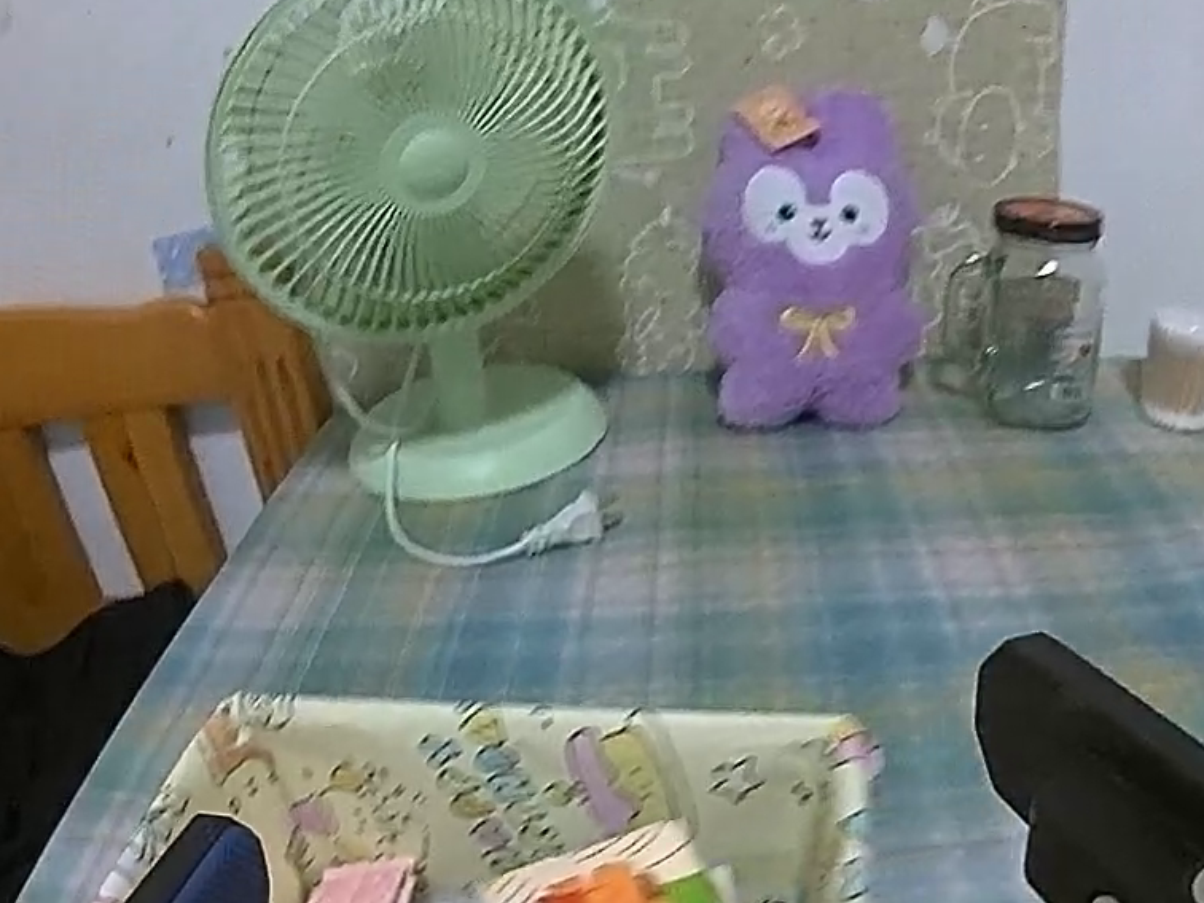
> If the wrist camera were rolled a half turn about its viewing axis before the shot, which side of the purple plush toy would the green desk fan appear on, right or left?
[A] left
[B] right
B
> If this photo were rotated 180 degrees, which side of the purple plush toy would the green desk fan be on: left or right?
[A] right
[B] left
A
